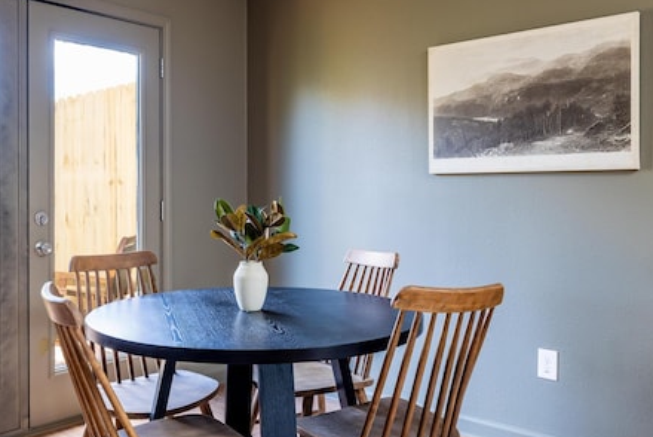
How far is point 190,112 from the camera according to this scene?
358 cm

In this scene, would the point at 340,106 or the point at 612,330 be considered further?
the point at 340,106

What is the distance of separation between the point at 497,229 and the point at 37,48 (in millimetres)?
2280

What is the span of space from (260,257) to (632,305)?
60.6 inches

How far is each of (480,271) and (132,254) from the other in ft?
5.14

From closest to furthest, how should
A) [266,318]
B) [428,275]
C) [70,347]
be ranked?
1. [70,347]
2. [266,318]
3. [428,275]

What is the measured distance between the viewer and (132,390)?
223 cm

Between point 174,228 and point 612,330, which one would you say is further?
point 174,228

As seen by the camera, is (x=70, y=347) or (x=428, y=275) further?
(x=428, y=275)

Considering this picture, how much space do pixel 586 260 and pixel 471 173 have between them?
0.62 metres

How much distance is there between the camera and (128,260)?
2589mm

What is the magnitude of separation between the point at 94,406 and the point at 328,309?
0.85 m

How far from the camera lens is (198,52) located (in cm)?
362

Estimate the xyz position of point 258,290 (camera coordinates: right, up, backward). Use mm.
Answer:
(-220, -233, -2042)

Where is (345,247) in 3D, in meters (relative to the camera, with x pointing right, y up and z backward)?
(0.10, -0.16, -3.46)

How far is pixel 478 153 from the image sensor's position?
9.61 feet

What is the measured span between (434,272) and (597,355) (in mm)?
790

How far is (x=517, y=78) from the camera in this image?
2.81 metres

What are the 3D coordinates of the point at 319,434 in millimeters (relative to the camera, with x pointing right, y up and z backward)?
(-21, -610, -1804)

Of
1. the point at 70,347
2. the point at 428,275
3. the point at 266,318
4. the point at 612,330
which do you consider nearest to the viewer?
the point at 70,347

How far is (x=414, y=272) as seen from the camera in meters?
3.18

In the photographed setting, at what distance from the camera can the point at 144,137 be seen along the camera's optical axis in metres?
3.35

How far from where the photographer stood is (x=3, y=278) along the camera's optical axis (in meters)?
2.76
